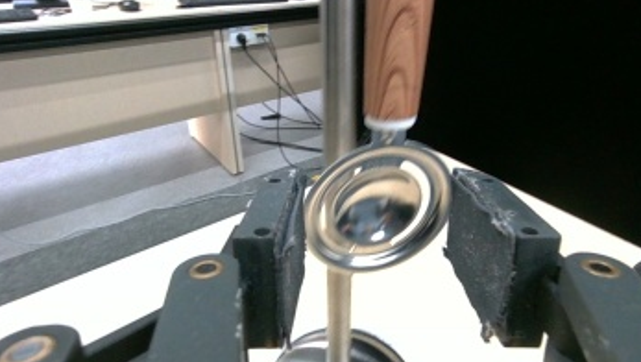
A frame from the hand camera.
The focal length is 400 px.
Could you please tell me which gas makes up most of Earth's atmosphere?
Nitrogen
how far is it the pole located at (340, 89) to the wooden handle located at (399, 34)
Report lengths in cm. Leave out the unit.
8
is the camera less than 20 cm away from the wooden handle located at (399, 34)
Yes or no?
yes
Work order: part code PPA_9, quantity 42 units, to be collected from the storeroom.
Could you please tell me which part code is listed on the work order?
The part code listed is PPA_9.
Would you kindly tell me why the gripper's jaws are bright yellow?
They are actually dark grey or black.
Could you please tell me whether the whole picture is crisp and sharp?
No, the picture looks somewhat soft and slightly blurry.
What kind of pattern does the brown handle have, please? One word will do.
Woodgrain
